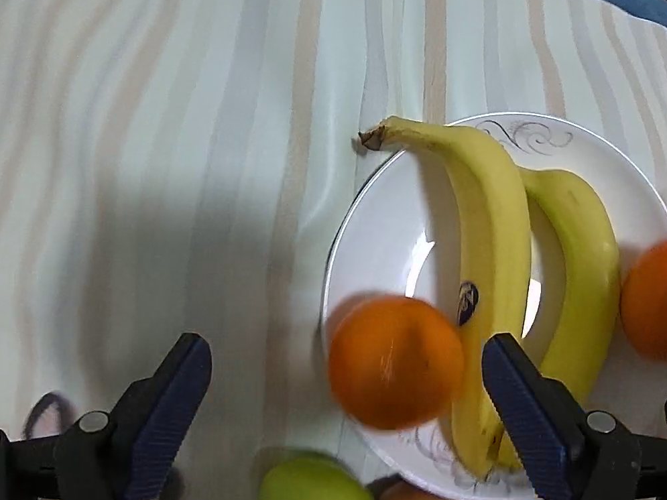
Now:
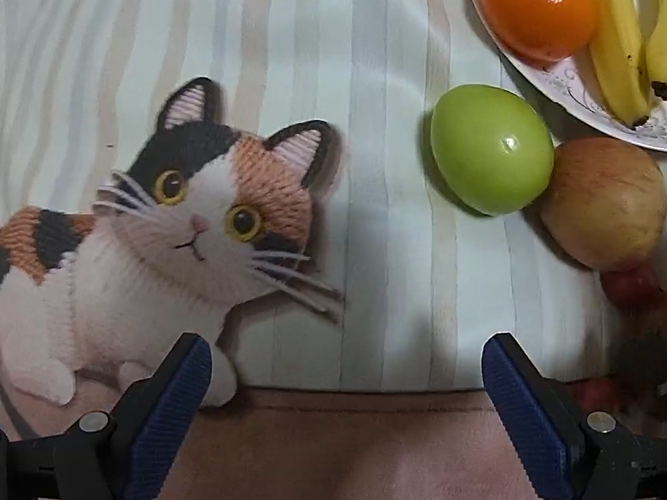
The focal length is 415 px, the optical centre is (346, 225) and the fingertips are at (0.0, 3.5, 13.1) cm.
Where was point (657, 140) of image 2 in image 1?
[496, 490]
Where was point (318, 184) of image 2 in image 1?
out of view
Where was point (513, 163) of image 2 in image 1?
out of view
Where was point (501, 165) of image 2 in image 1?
out of view
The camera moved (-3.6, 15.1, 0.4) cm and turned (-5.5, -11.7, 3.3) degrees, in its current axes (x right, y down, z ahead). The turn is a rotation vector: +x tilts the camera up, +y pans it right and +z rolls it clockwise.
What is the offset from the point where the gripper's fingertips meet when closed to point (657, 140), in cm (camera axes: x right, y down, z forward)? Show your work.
In image 1: (496, 490)
Lens distortion: too large to triangulate
Estimated depth ≈ 16.1 cm
Right of the camera ≈ 15.5 cm
Down from the camera ≈ -4.2 cm
From the fingertips = (right, down, depth) − fingertips = (15.5, -4.2, 16.1) − (0.0, 3.5, 13.1) = (15.5, -7.7, 3.0) cm
Between the fingers? no
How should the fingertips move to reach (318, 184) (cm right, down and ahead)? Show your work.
In image 1: out of view, so can't triangulate
Estimated depth ≈ 17.2 cm
Right of the camera = (x − centre x) × depth ÷ focal length = (318 − 346) × 17.2 ÷ 415 = -1.2 cm
Down from the camera = (y − centre y) × depth ÷ focal length = (184 − 225) × 17.2 ÷ 415 = -1.7 cm
From the fingertips = (right, down, depth) − fingertips = (-1.2, -1.7, 17.2) − (0.0, 3.5, 13.1) = (-1.2, -5.2, 4.1) cm
Between the fingers? no
